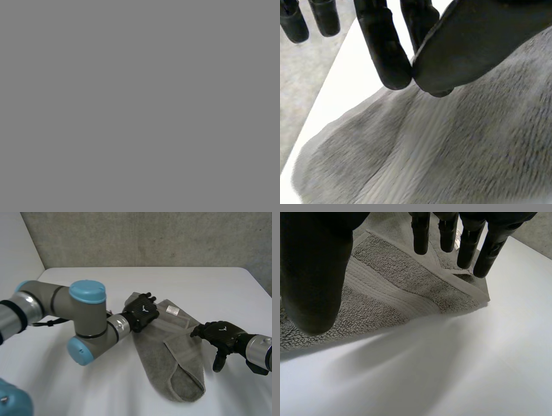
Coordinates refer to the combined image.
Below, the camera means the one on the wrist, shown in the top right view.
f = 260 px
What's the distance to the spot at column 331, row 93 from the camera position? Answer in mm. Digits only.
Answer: 597
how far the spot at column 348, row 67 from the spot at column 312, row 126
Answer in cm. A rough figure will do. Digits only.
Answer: 16
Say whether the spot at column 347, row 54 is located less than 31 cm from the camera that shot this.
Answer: No.
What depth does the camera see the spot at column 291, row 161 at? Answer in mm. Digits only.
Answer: 538
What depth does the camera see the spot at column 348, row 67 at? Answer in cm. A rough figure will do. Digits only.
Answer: 61
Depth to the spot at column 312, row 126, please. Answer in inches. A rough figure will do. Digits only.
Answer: 22
